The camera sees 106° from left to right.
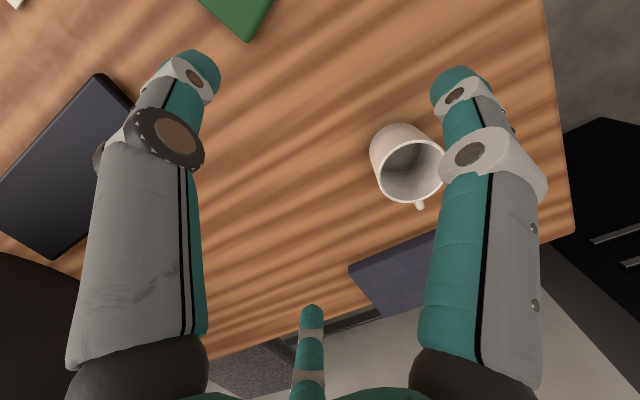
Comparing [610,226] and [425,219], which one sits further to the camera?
[610,226]

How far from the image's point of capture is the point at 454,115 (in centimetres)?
7.5

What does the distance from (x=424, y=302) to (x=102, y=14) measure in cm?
47.9

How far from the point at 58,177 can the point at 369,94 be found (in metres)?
0.54

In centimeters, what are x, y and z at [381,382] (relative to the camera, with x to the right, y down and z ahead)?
(38.4, 114.0, 151.0)

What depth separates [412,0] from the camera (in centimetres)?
29.6

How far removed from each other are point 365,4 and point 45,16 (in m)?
0.41

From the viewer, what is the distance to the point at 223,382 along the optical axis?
1.31 metres

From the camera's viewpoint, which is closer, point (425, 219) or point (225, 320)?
point (425, 219)

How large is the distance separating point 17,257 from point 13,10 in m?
0.53

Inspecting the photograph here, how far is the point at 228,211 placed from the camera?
1.542 ft

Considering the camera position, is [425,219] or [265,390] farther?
[265,390]

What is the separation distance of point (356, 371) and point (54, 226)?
1.79 m

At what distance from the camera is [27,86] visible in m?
0.36

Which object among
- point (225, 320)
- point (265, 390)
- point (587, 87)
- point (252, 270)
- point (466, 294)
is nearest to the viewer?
point (466, 294)

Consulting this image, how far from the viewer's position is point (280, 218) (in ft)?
1.56

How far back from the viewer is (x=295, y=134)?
38.7cm

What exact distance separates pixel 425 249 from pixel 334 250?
0.18 metres

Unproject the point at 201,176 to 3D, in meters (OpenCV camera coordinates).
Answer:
(-0.212, -0.042, 0.432)

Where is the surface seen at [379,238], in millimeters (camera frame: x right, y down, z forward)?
(122, 79, 494)

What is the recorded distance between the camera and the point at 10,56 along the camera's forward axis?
34.1cm

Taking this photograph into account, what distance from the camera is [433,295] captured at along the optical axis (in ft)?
0.15

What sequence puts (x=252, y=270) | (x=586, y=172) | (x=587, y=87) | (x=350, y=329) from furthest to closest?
1. (x=350, y=329)
2. (x=587, y=87)
3. (x=586, y=172)
4. (x=252, y=270)
